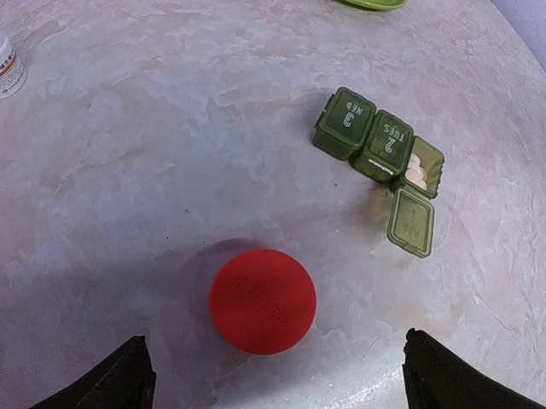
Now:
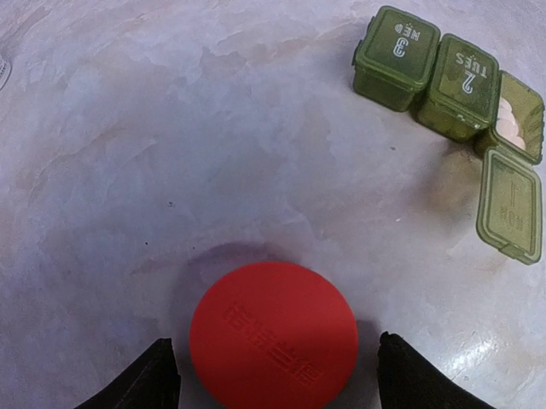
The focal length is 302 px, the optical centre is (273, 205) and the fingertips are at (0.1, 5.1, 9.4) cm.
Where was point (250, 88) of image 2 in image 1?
[243, 134]
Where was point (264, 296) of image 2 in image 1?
[260, 270]
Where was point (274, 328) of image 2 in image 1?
[266, 290]
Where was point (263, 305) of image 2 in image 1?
[259, 276]
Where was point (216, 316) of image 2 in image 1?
[229, 283]
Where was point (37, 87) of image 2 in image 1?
[58, 99]
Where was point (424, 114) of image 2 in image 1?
[358, 163]
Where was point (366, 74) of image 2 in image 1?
[323, 135]
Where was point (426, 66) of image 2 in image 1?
[364, 133]
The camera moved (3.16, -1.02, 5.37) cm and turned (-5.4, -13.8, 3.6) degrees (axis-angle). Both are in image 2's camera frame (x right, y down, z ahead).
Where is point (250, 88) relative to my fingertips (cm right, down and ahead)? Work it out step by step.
Same point in image 1: (243, 134)
Lens distortion: small
Without the rotation = (243, 134) rotated by (5.4, 13.8, -3.6) degrees = (311, 103)
Parallax in x = 311 − 250 = 61 px
Pixels from centre = 311 − 273 = 38 px
Depth = (focal length × move right − pixels from centre × move ahead) ÷ parallax = (302 × 3.16 − 38 × 5.37) ÷ 61 = (954.32 − 204.06) ÷ 61 = 750.26 ÷ 61 = 12.3 cm
Right of the camera ≈ -1.0 cm
Down from the camera ≈ -5.0 cm
Offset = (right, down, depth) − fingertips = (-1.0, -5.0, 12.3) − (0.1, 5.1, 9.4) = (-1.1, -10.1, 2.9) cm
Between the fingers? no
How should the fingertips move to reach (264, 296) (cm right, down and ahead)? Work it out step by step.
Same point in image 1: (260, 270)
Lens distortion: small
Without the rotation = (260, 270) rotated by (5.4, 13.8, -3.6) degrees = (336, 240)
Parallax in x = 336 − 264 = 72 px
Pixels from centre = 336 − 273 = 63 px
Depth = (focal length × move right − pixels from centre × move ahead) ÷ parallax = (302 × 3.16 − 63 × 5.37) ÷ 72 = (954.32 − 338.31) ÷ 72 = 616.01 ÷ 72 = 8.6 cm
Right of the camera = (x − centre x) × depth ÷ focal length = (264 − 273) × 8.6 ÷ 302 = -0.3 cm
Down from the camera = (y − centre y) × depth ÷ focal length = (296 − 205) × 8.6 ÷ 302 = 2.6 cm
Offset = (right, down, depth) − fingertips = (-0.3, 2.6, 8.6) − (0.1, 5.1, 9.4) = (-0.4, -2.5, -0.8) cm
Between the fingers? no
